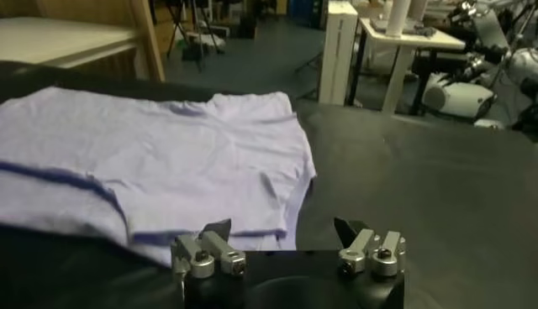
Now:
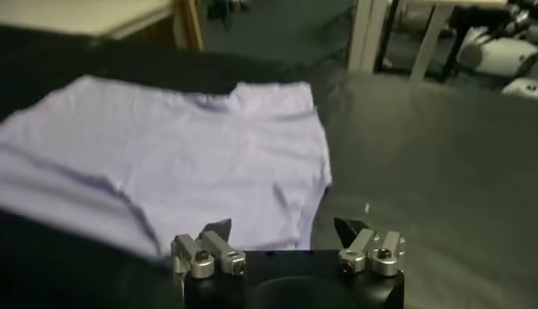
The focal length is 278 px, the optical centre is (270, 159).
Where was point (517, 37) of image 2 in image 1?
[473, 82]
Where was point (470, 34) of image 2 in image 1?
[432, 79]
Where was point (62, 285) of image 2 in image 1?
out of view
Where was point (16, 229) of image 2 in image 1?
out of view
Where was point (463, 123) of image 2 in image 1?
[447, 159]
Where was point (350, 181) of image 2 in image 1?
[313, 237]
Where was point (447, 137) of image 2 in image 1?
[432, 175]
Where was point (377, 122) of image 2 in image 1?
[347, 157]
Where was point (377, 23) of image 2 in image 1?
[344, 61]
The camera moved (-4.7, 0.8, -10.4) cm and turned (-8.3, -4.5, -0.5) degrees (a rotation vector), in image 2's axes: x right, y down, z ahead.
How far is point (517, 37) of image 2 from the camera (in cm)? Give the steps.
Same point in image 1: (473, 82)
Lens distortion: small
Corrected for the turn = (473, 82) rotated by (8.3, 4.5, 0.5) degrees = (522, 32)
Disparity in x = 522 - 517 = 5 px, too small to triangulate
Depth ~ 225.3 cm
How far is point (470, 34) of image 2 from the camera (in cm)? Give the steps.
Same point in image 1: (432, 79)
Lens distortion: small
Corrected for the turn = (432, 79) rotated by (8.3, 4.5, 0.5) degrees = (474, 29)
Disparity in y = 29 - 34 = -5 px, too small to triangulate
Depth ~ 229.2 cm
